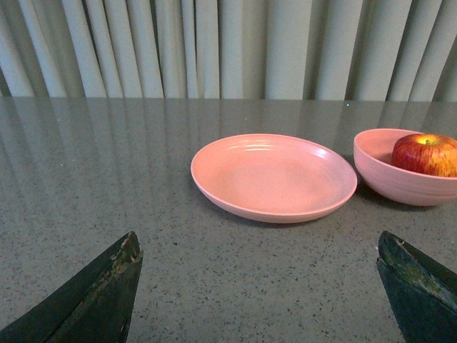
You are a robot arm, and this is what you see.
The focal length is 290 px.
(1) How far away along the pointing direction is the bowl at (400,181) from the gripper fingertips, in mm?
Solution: 169 mm or so.
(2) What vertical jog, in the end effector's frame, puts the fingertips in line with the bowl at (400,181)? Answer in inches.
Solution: In the tool frame, the vertical correction needed to align with the bowl at (400,181) is 3.2 in down.
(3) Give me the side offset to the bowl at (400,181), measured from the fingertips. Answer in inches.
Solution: Roughly 6.6 in right.
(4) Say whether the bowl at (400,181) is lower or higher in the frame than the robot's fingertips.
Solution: In the frame, the bowl at (400,181) appears higher than the robot's fingertips.
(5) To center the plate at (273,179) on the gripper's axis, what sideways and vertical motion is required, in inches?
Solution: It's 1.9 in right and 4.6 in down in the gripper's frame.
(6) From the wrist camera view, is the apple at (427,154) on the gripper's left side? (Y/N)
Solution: N
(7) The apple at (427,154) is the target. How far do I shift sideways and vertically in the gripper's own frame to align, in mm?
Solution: In the gripper's frame, pointing the fingers straight at the apple at (427,154) calls for a shift of 208 mm right and 65 mm down.
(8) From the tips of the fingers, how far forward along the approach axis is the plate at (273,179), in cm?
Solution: About 23.7 cm, forward only.
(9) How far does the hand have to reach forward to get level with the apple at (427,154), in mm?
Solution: 200 mm in the pointing direction.
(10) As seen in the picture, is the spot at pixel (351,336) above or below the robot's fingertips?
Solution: In the picture, the spot at pixel (351,336) is below the robot's fingertips.
